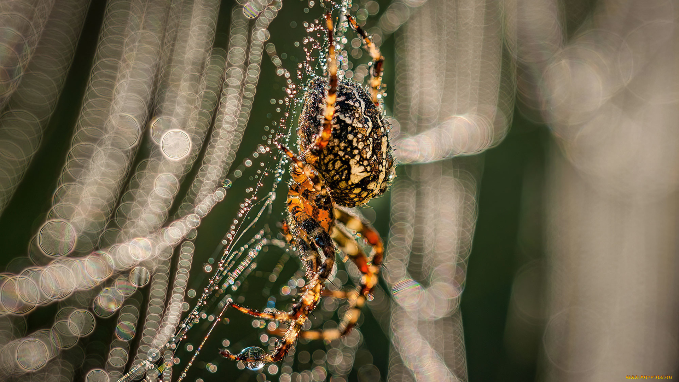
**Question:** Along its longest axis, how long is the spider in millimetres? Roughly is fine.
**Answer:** Best guess, 30 mm.

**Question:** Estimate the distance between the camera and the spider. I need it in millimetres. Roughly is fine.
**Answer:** 34 mm, roughly.

